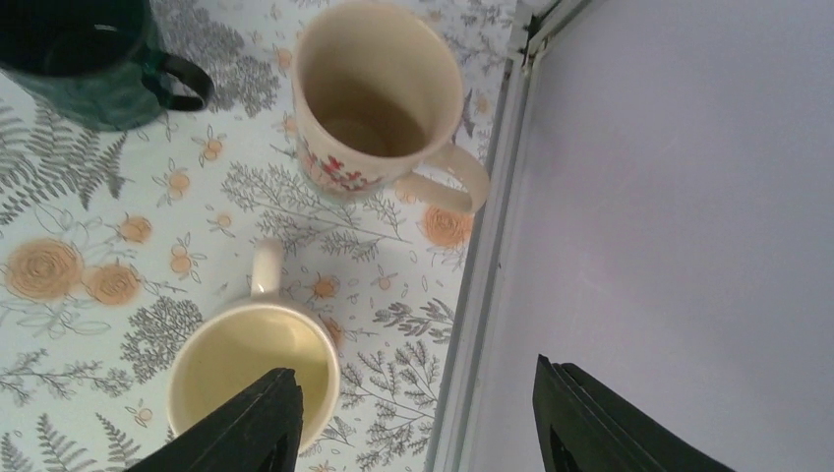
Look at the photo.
How far does the hand need to go straight ahead to be even with the dark green mug? Use cm. Tell me briefly.
Answer:
23.9 cm along the approach axis.
Is the dark mug handle left or right of the gripper, and by how much? Use cm. Answer in a sentence.
Answer:
That's 15.8 cm to the left.
Which way should I jog the tool to line it up with the dark green mug, left or right? Answer in a sentence.
Answer:
The answer is left.
In the direction the fingers point, how far is the dark mug handle ahead of the jaws? Use cm. Tell me briefly.
Answer:
Roughly 19.6 cm ahead of the tips.
